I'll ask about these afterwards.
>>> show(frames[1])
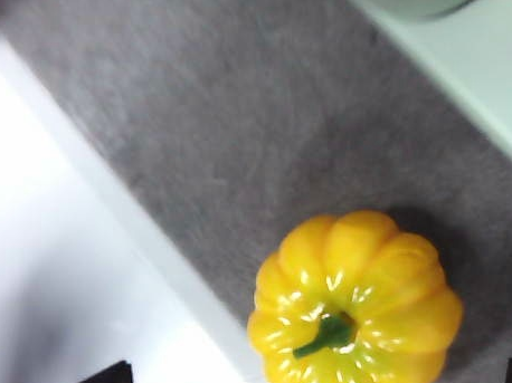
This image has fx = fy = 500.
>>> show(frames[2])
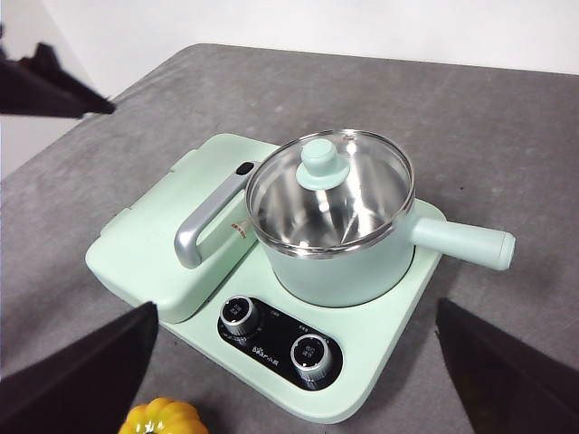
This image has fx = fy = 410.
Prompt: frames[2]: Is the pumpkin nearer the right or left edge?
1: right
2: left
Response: 2

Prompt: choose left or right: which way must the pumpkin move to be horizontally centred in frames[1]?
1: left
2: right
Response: 1

